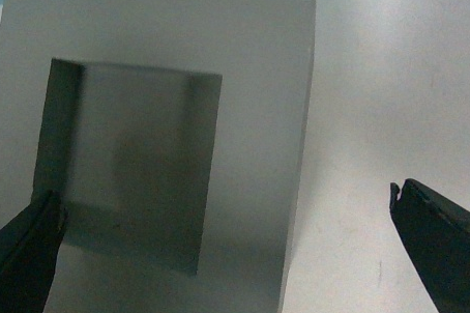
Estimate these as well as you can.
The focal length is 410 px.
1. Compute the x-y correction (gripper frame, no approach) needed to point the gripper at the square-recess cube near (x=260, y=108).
13 millimeters right; 17 millimeters up
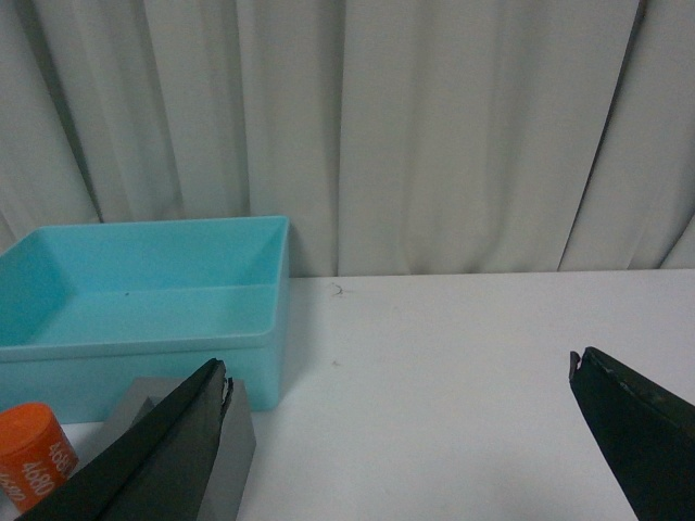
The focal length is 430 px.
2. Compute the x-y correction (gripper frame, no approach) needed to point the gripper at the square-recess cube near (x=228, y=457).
95 millimeters left; 205 millimeters down
